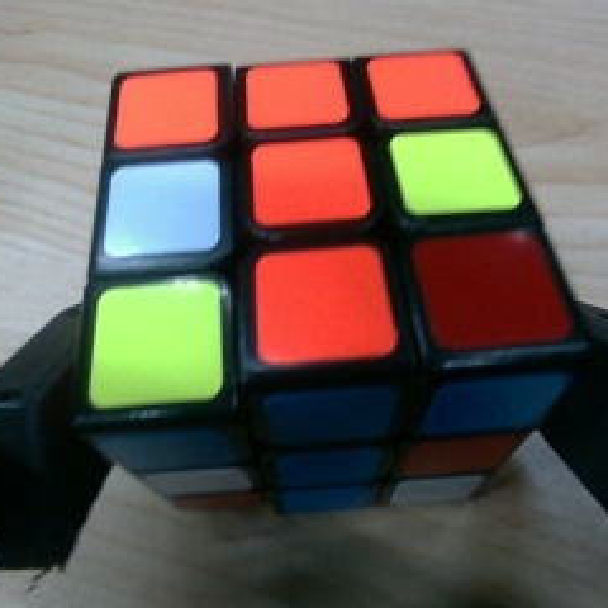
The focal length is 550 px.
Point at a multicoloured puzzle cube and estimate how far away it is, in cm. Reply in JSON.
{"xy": [333, 340], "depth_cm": 5.5}
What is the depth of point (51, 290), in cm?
13.4
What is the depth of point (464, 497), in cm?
10.4
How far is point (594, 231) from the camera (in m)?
0.14
